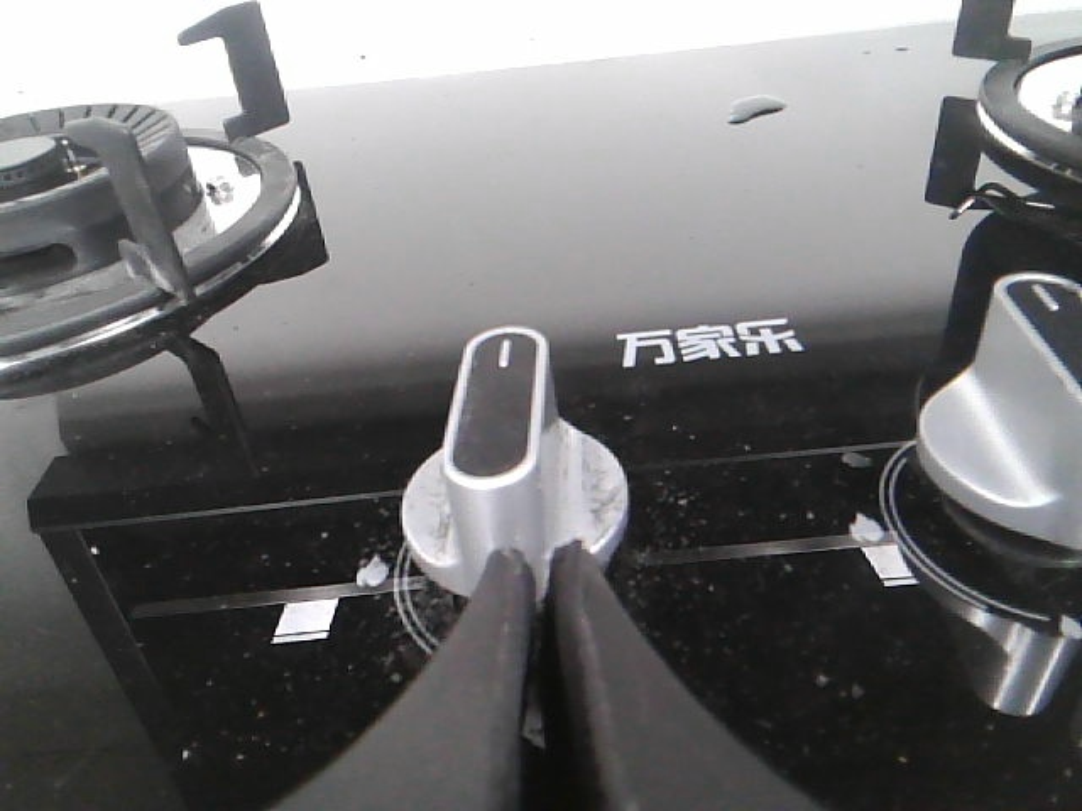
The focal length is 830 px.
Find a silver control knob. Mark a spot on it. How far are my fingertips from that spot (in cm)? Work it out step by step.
Where the fingertips would meet: pixel (539, 608), depth ≈ 11.6 cm
Silver control knob: pixel (516, 480), depth ≈ 13.6 cm
Ahead = object depth − fingertip depth = 13.6 − 11.6 = 2.0 cm
Right of the fingertips ≈ -0.4 cm
Down from the fingertips ≈ -1.5 cm
Distance = √(ahead² + right² + down²) = √(2.0² + (-0.4)² + (-1.5)²) = 2.5 cm
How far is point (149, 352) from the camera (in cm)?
26.2
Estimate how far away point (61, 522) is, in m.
0.20
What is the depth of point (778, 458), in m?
0.19
